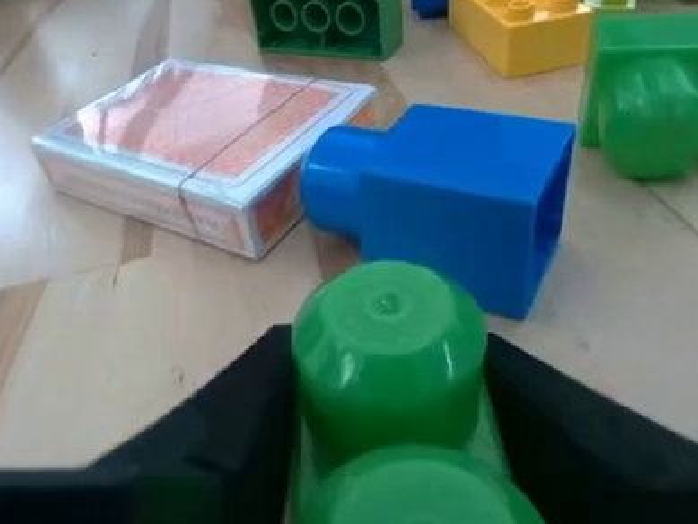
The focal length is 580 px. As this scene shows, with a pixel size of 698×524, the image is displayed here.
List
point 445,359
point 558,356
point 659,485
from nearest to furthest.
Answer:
point 659,485
point 445,359
point 558,356

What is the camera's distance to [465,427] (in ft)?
0.276

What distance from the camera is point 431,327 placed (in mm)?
82

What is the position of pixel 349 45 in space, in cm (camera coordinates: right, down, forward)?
(0.0, -11.6, 31.2)

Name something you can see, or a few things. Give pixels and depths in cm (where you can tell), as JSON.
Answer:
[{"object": "small green brick", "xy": [383, 397], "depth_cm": 7.8}, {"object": "blue brick", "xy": [447, 198]}]

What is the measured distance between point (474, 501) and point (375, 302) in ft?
0.107

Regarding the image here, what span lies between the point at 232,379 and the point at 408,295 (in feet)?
0.093

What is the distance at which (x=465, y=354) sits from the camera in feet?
0.268

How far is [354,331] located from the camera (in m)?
0.082

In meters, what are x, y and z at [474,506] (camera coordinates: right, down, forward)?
(0.013, 0.026, 0.062)

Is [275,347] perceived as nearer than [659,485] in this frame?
No

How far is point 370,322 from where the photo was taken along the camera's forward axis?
8.3 cm

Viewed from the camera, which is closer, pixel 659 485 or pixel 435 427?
pixel 659 485

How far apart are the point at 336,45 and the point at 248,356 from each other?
10.20 inches

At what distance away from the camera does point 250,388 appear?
0.079m

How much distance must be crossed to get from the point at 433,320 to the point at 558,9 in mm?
229

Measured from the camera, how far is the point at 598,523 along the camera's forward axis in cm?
6.5

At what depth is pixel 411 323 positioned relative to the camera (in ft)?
0.271
